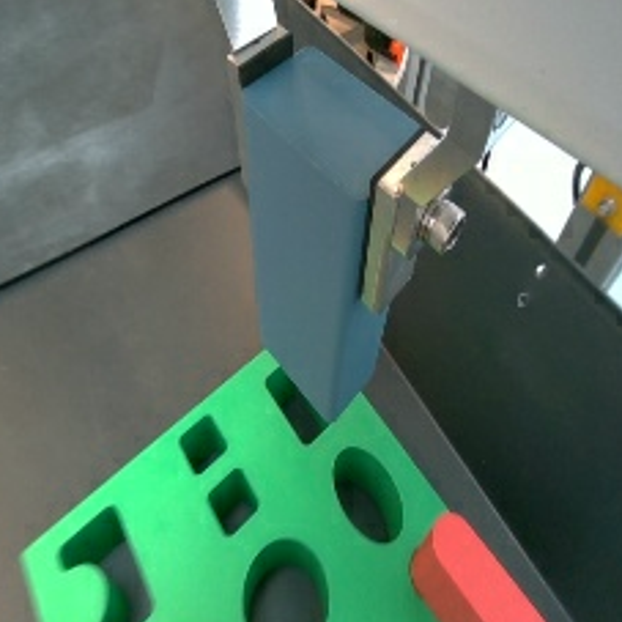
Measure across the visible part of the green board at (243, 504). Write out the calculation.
True size: about 23.7 cm
Edge pixels: (83, 504), (439, 504)
Size in pixels = 439 - 83 = 356 px
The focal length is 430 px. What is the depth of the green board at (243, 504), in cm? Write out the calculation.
Depth = focal length * true size / size in pixels = 430 * 23.7 / 356 = 28.6 cm
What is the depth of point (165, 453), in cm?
29.9
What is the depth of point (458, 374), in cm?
34.4
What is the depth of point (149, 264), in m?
0.45
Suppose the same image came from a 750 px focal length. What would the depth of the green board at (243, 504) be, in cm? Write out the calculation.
Depth = focal length * true size / size in pixels = 750 * 23.7 / 356 = 49.9 cm
